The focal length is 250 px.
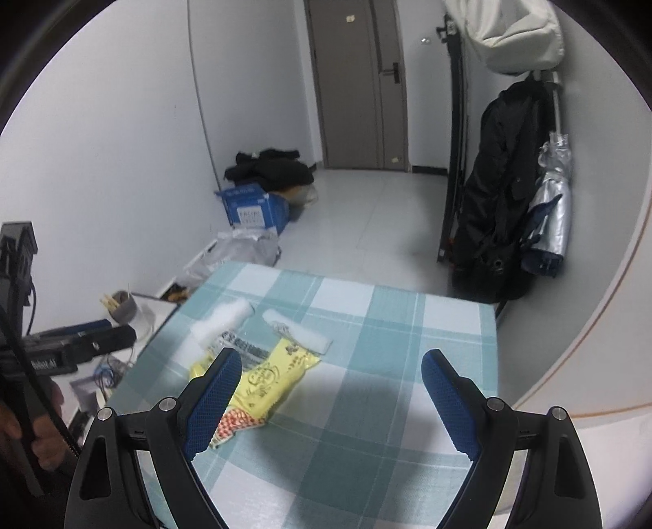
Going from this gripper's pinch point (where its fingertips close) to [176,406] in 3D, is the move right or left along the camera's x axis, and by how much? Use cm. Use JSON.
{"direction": "left", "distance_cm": 5.0}

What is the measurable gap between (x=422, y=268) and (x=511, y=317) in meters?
0.570

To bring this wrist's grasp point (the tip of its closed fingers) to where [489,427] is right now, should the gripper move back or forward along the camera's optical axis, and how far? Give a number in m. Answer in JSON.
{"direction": "back", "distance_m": 0.075}

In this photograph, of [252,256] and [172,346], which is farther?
[252,256]

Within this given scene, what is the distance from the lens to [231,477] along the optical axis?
16.1cm

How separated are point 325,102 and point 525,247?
231.6 cm

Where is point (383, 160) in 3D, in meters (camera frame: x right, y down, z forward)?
(0.498, -1.144, 2.137)

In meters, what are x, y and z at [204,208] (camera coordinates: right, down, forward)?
(-0.632, -0.366, 1.107)

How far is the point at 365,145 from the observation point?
2.086 metres

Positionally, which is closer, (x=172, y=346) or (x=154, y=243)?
(x=172, y=346)

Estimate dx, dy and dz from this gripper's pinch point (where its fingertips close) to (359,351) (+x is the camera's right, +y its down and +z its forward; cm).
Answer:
(3.0, 3.8, 13.1)

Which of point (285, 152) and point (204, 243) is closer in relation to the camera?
point (204, 243)

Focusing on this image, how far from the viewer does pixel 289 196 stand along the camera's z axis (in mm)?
1230

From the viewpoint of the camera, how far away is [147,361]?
0.863 ft

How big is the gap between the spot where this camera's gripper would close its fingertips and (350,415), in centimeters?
11.7

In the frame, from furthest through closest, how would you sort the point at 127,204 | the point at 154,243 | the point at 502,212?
the point at 154,243
the point at 127,204
the point at 502,212

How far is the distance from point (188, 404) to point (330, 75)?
2.523 metres

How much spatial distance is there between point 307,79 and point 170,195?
5.804 feet

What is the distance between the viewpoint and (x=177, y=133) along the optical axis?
32.34 inches

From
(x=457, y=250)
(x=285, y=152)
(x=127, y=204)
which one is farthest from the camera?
(x=285, y=152)

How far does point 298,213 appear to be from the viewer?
1.556 m

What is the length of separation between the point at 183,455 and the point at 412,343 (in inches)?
9.76

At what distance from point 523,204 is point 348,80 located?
86.91 inches

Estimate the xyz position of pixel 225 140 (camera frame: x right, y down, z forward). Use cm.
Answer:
(-57.7, -77.6, 112.8)

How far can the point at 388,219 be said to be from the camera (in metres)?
1.372

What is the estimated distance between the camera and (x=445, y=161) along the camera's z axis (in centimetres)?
192.7

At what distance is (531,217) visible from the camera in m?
0.259
